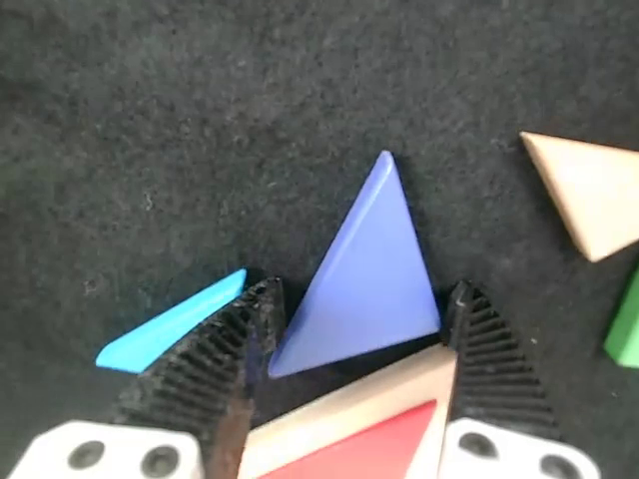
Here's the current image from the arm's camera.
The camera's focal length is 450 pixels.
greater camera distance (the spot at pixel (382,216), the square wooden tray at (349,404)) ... The square wooden tray at (349,404).
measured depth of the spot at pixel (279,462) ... 0.14 m.
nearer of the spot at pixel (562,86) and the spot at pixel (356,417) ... The spot at pixel (562,86).
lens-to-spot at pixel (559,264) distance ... 0.12 m.
